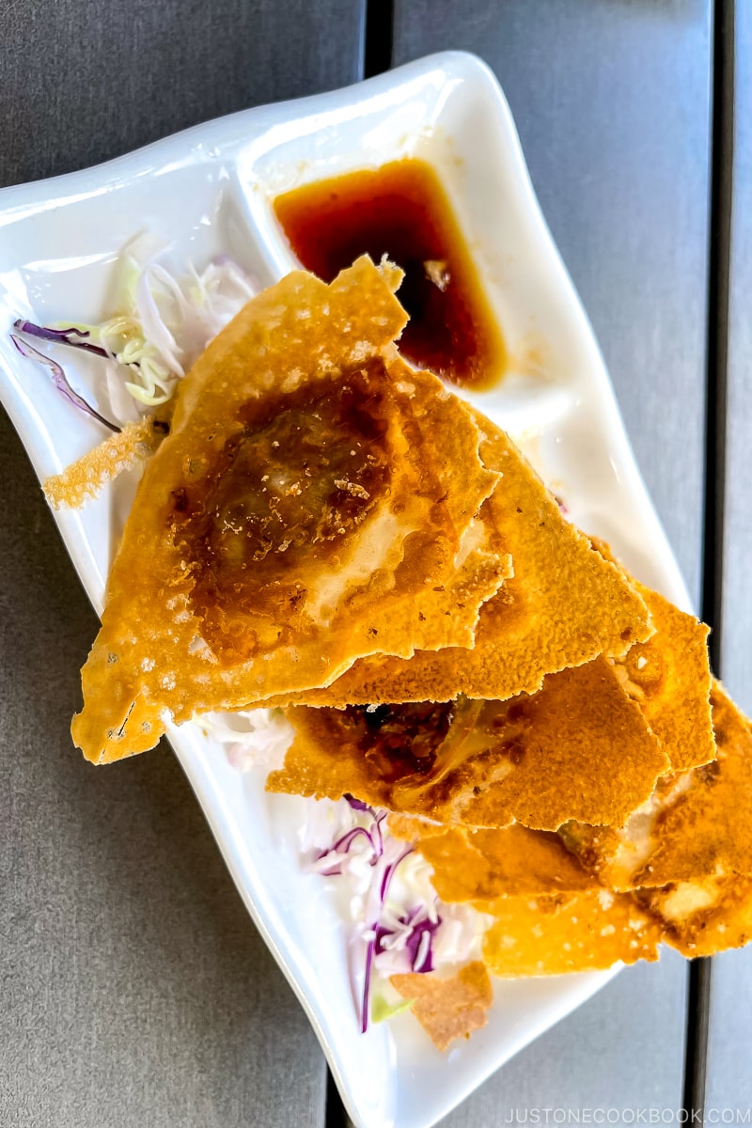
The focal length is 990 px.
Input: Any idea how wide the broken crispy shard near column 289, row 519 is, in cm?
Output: 6.3 cm
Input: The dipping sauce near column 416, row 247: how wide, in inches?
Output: 1.2 in
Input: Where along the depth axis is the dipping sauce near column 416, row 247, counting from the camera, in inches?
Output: 8.6 in
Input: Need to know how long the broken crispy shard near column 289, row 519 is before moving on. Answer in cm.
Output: 9.8 cm
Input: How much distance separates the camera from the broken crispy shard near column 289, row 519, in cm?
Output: 16.7 cm
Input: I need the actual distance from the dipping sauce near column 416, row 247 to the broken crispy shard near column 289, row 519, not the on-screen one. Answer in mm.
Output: 84 mm
